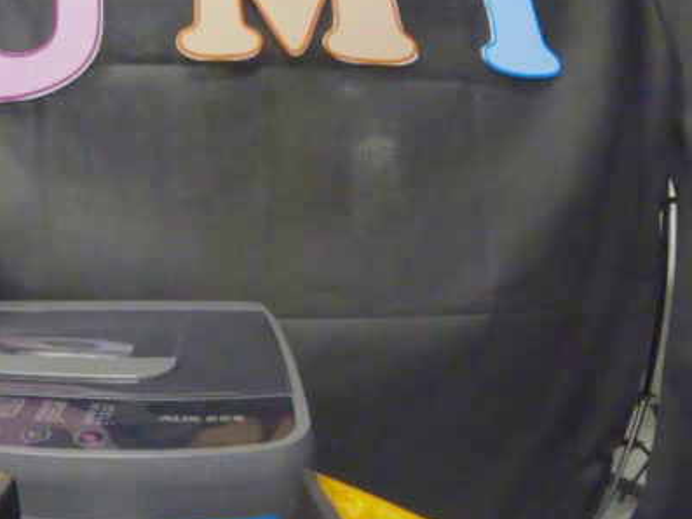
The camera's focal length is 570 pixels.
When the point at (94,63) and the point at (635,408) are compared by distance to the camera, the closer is the point at (94,63).
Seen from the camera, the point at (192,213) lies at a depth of 69 centimetres.
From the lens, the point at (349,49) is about 73 centimetres away.
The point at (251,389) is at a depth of 35 centimetres.
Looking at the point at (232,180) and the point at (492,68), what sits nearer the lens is the point at (232,180).
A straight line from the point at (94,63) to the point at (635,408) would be 115 centimetres long.
